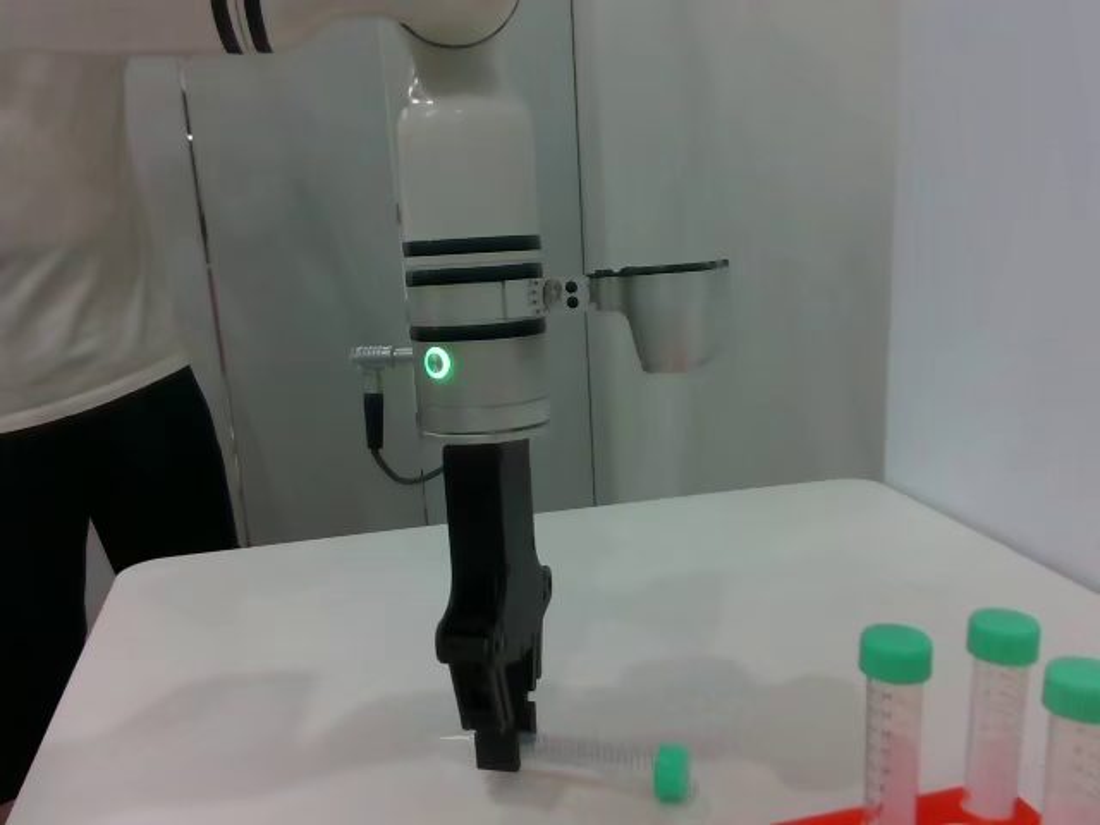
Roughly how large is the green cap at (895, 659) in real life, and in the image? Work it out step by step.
Real size ≈ 2.0 cm
Opposite edges: (893, 684), (898, 624)
Size in the image = √((898 − 893)² + (684 − 624)²) = 60 px
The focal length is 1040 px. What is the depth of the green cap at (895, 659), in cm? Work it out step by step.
Depth = focal length × real size / size in the image = 1040 × 2.0 / 60 = 34.7 cm
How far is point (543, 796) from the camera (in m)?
0.470
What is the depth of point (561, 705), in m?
0.548
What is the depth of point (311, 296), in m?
2.079
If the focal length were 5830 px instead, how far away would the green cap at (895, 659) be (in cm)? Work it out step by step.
Depth = focal length × real size / size in the image = 5830 × 2.0 / 60 = 194.3 cm
